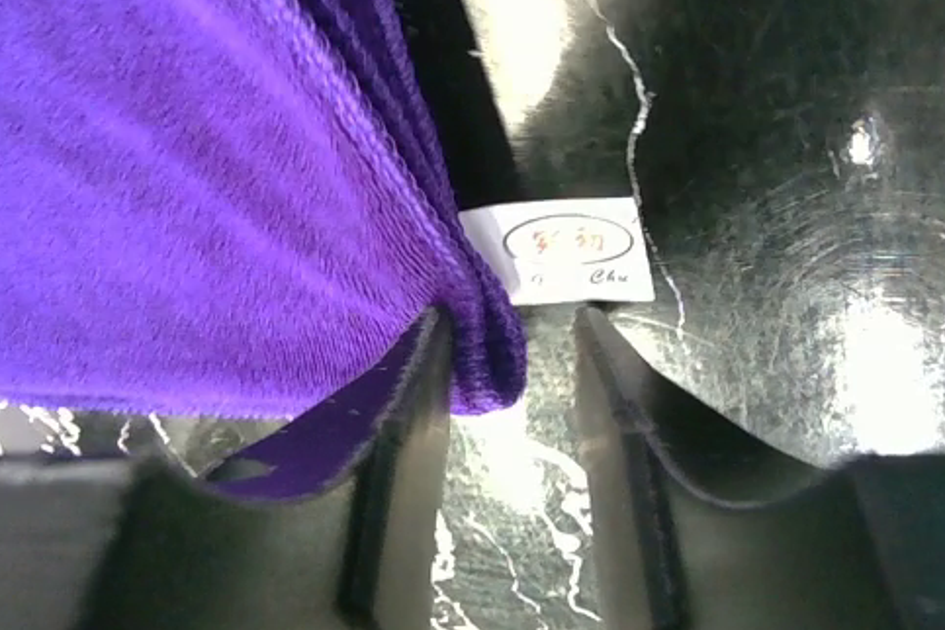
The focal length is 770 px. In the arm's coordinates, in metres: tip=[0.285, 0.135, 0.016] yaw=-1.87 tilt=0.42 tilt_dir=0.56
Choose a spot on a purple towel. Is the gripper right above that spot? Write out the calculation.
Purple towel: pixel (171, 198)
Where the gripper would land: (514, 322)
Offset right in the picture ≈ -0.072 m
Offset up in the picture ≈ 0.016 m
Picture right, in the arm's axes = (cos(yaw), sin(yaw)) = (cos(-1.87), sin(-1.87)) = (-0.295, -0.956)
Picture up, in the arm's axes = (-sin(yaw), cos(yaw)) = (0.956, -0.295)
Move = offset right * picture right + offset up * picture up = -0.072 * (-0.295, -0.956) + 0.016 * (0.956, -0.295) = (0.037, 0.064) m
Target = tip + move = (0.285, 0.135) + (0.037, 0.064) = (0.322, 0.199) m
Length of the move = sqrt(0.037^2 + 0.064^2) = 0.074 m
Lined up (within 0.02 m)? 0.074 >= 0.02, so no
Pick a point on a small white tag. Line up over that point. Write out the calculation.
Small white tag: pixel (554, 249)
Where the gripper would land: (514, 322)
Offset right in the picture ≈ 0.006 m
Offset up in the picture ≈ 0.013 m
Picture right, in the arm's axes = (cos(yaw), sin(yaw)) = (cos(-1.87), sin(-1.87)) = (-0.295, -0.956)
Picture up, in the arm's axes = (-sin(yaw), cos(yaw)) = (0.956, -0.295)
Move = offset right * picture right + offset up * picture up = 0.006 * (-0.295, -0.956) + 0.013 * (0.956, -0.295) = (0.011, -0.010) m
Target = tip + move = (0.285, 0.135) + (0.011, -0.010) = (0.296, 0.125) m
Length of the move = sqrt(0.011^2 + (-0.010)^2) = 0.015 m
Lined up to begin with (within 0.02 m)? 0.015 < 0.02, so yes
